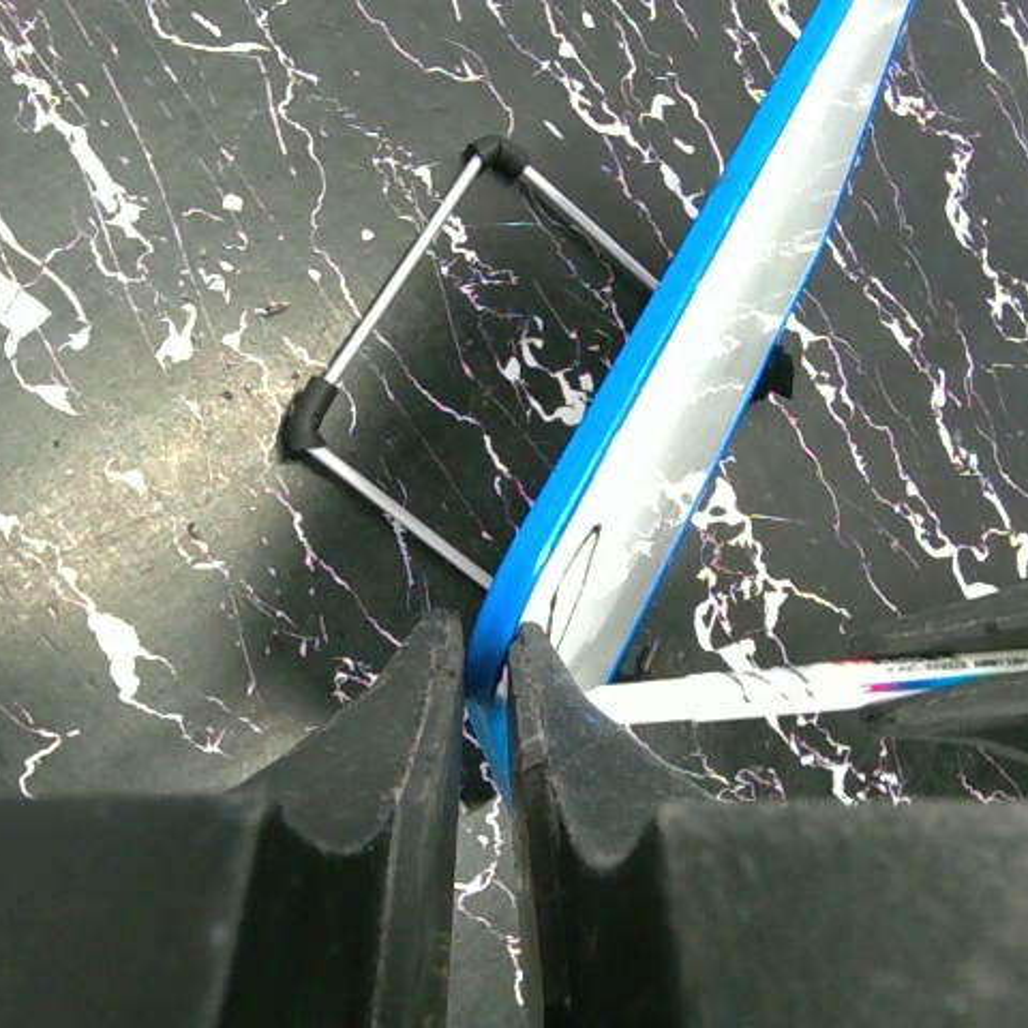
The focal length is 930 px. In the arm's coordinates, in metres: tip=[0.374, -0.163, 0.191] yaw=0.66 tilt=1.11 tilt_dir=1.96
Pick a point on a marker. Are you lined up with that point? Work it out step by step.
Marker: at (827, 686)
Spot straight below the gripper: (237, 652)
Error right in the picture ~ 0.089 m
Error up in the picture ~ -0.009 m
Picture right, in the arm's axes = (cos(yaw), sin(yaw)) = (cos(0.66), sin(0.66)) = (0.790, 0.613)
Picture up, in the arm's axes = (-sin(yaw), cos(yaw)) = (-0.613, 0.790)
Move = error right * picture right + error up * picture up = 0.089 * (0.790, 0.613) + (-0.009) * (-0.613, 0.790) = (0.076, 0.047) m
Goal = tip + move = (0.374, -0.163) + (0.076, 0.047) = (0.450, -0.116) m
Distance to move = sqrt(0.076**2 + 0.047**2) = 0.089 m
Lined up (within 0.02 m)? 0.089 >= 0.02, so no
